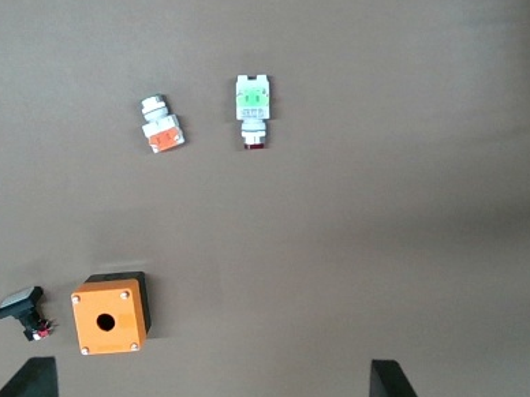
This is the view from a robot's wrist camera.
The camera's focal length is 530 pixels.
1. Looking at the orange box @ (x=111, y=303), how wide is it?
It's about 8.4 centimeters across.
